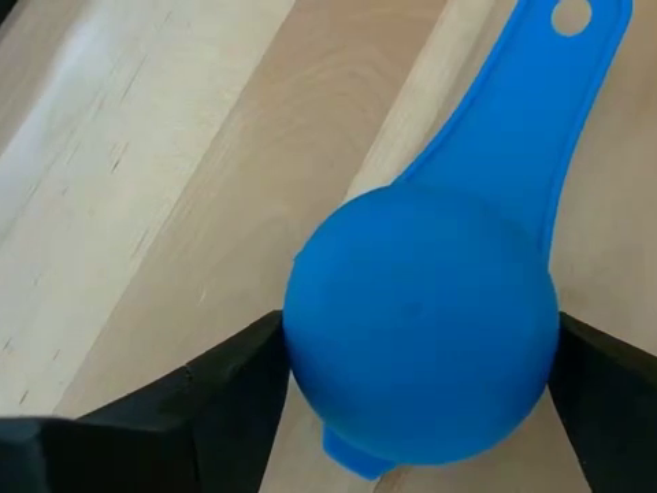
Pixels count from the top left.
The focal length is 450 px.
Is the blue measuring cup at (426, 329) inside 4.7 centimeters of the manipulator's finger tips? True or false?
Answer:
true
